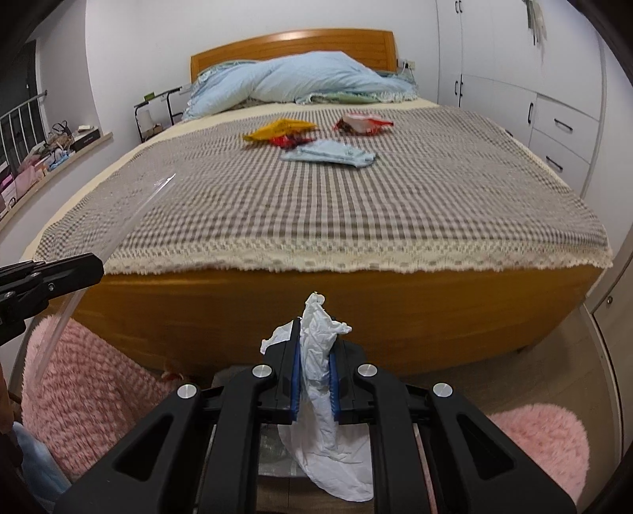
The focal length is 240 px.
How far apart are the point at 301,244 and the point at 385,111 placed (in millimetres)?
816

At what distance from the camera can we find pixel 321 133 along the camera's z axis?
54.4 cm

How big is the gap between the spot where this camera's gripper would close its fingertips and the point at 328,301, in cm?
14.1

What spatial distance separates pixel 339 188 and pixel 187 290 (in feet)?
0.780

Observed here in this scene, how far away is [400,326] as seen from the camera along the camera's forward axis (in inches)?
12.19

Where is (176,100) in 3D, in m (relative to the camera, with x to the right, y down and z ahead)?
(-1.251, -1.463, 1.574)

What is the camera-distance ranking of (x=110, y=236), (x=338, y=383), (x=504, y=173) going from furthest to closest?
(x=504, y=173) > (x=110, y=236) > (x=338, y=383)

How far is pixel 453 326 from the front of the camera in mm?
318

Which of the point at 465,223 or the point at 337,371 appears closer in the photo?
the point at 337,371

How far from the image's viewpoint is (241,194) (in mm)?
323

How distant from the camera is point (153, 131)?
1.548 metres

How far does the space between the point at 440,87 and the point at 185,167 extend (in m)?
2.234

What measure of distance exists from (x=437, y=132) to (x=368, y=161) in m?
0.348

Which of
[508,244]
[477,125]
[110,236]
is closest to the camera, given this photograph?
[508,244]

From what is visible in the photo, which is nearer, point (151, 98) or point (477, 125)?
point (477, 125)

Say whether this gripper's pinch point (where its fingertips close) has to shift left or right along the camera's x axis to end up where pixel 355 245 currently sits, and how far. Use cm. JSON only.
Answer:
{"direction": "right", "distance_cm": 4.0}

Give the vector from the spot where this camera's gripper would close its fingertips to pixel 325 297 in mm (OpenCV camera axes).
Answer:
(10, 2, 134)

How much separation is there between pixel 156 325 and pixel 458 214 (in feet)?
1.547

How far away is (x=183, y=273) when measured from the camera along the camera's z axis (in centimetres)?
26.2

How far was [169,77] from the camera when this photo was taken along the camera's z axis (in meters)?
1.457

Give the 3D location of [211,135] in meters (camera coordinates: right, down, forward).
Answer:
(-0.369, -0.451, 0.725)

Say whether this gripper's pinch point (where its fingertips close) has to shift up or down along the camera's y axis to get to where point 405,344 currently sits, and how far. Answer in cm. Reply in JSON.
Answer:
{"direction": "down", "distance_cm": 9.3}

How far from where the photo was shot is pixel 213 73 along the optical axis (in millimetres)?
1318

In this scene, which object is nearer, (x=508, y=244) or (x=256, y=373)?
(x=256, y=373)

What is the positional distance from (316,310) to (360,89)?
123.6cm

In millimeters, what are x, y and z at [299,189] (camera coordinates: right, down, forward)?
(-22, -100, 328)

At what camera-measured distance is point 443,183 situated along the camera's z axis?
0.326 m
